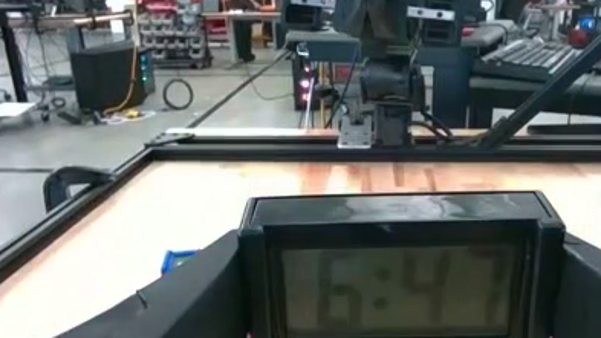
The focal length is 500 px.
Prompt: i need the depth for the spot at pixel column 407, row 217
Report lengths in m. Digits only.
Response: 0.090

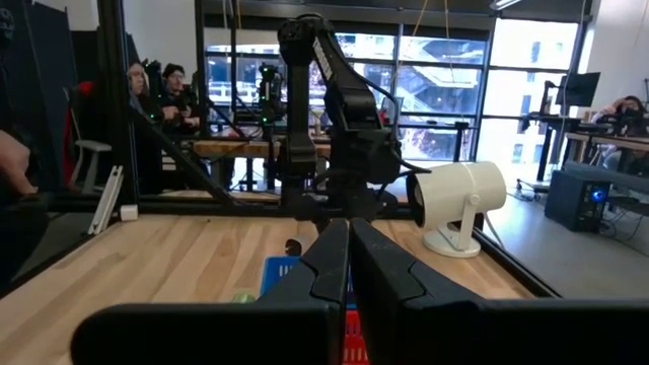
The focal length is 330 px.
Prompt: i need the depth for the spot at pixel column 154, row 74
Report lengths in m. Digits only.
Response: 1.815

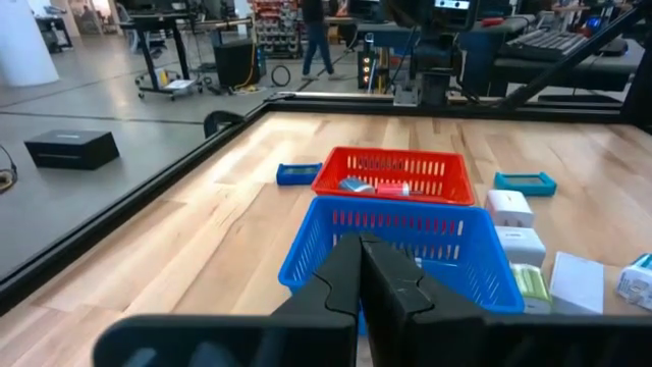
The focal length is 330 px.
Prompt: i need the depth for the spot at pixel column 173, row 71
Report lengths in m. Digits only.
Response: 4.722

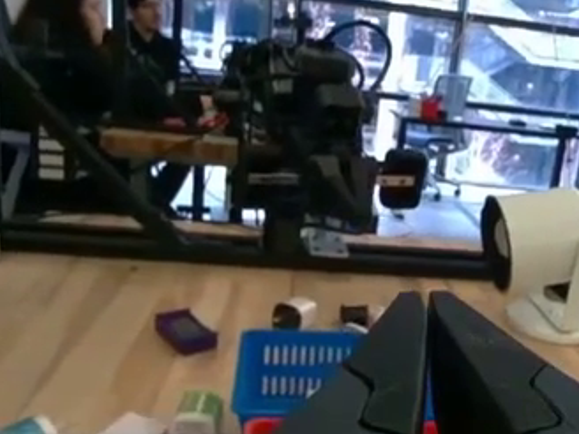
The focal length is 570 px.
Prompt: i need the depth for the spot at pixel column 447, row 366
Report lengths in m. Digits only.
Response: 0.083

